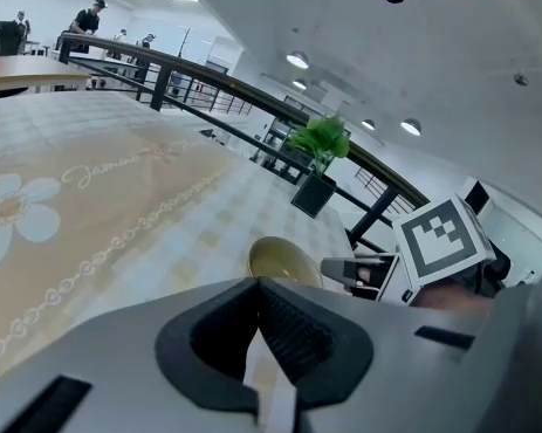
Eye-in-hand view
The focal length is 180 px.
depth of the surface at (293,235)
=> 0.420 m
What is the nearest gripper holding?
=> The nearest gripper isn't holding anything.
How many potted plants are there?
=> There is one potted plant.
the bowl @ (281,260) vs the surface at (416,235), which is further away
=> the bowl @ (281,260)
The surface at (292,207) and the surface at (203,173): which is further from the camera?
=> the surface at (292,207)
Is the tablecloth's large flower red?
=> No, the large flower on the tablecloth is white.
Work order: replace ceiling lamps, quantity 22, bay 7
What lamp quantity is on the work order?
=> 22 lamps
